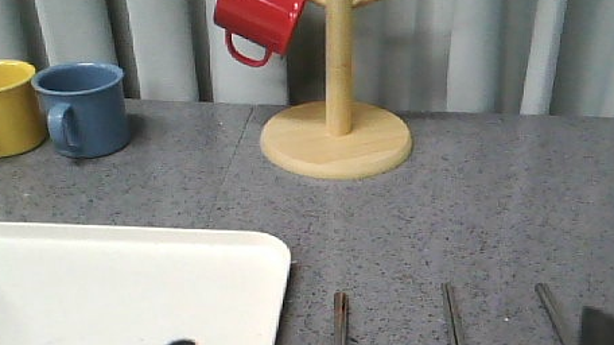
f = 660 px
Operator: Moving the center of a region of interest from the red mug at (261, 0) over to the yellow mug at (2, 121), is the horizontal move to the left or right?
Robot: left
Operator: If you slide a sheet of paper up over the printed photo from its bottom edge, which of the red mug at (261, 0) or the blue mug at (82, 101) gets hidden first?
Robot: the blue mug
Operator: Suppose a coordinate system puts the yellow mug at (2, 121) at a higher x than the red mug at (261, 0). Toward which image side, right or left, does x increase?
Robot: left
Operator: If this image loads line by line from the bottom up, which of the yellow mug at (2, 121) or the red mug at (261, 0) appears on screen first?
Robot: the yellow mug
